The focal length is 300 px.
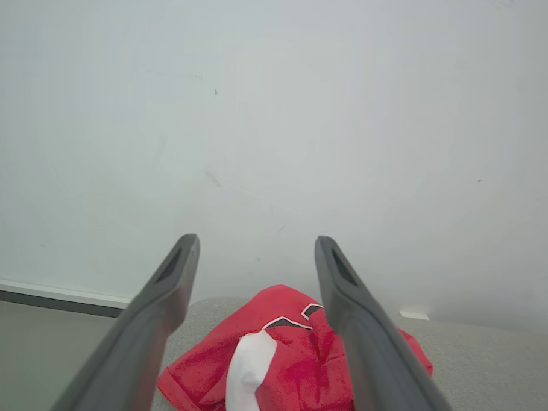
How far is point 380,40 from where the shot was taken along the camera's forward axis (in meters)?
0.425

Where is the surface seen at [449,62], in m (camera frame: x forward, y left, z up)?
(0.430, -0.245, 0.200)

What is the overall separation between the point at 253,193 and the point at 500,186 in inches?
15.95

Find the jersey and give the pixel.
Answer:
[298, 359]

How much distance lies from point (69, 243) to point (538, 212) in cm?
85.8

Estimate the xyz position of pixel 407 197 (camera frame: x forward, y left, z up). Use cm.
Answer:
(50.1, -22.1, 1.2)

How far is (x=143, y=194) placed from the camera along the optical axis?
50.6cm

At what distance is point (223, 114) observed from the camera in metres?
0.458

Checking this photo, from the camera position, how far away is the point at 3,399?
0.498 metres

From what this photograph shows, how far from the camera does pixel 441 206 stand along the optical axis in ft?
1.655

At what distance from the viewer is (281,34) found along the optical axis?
0.425 meters

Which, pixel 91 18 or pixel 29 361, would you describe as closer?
pixel 91 18

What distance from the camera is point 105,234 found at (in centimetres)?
53.9

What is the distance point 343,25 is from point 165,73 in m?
0.262

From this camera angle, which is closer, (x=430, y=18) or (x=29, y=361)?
(x=430, y=18)

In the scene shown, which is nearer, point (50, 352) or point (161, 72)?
point (161, 72)

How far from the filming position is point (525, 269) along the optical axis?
560mm

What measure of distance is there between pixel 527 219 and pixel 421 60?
0.336 m
